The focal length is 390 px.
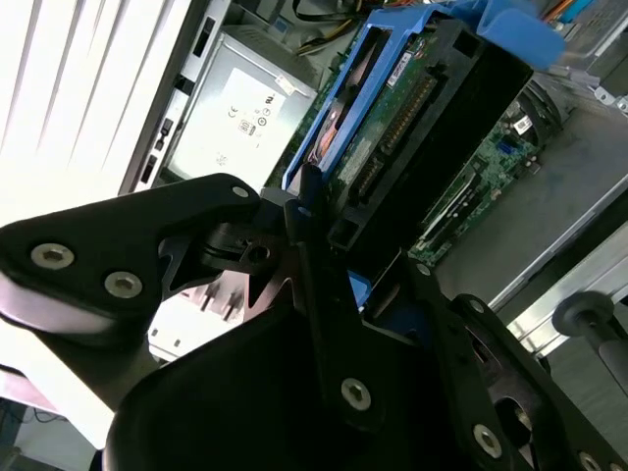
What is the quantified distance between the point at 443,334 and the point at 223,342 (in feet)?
0.173

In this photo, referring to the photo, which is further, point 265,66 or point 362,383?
point 265,66

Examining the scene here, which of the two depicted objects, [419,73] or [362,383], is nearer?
[362,383]

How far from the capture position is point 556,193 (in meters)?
0.378

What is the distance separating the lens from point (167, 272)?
9.6 cm

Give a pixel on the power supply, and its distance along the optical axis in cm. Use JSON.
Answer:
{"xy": [244, 108], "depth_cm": 29.2}

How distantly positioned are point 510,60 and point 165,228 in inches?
3.80

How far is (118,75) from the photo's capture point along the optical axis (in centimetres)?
43.8

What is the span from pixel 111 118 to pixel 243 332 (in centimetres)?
47.6

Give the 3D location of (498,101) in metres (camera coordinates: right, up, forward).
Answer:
(0.051, 0.036, 0.105)

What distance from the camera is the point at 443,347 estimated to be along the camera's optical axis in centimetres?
8.8

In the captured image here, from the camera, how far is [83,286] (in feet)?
0.215

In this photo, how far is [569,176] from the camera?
37.6cm

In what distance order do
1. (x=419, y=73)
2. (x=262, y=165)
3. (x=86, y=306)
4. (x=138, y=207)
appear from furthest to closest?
(x=262, y=165), (x=419, y=73), (x=138, y=207), (x=86, y=306)

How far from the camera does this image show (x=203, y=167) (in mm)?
317

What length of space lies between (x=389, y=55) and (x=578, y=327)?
577 mm

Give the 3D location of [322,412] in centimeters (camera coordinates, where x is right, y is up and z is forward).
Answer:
(0.2, -3.0, 6.4)

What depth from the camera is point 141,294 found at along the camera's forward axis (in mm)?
69
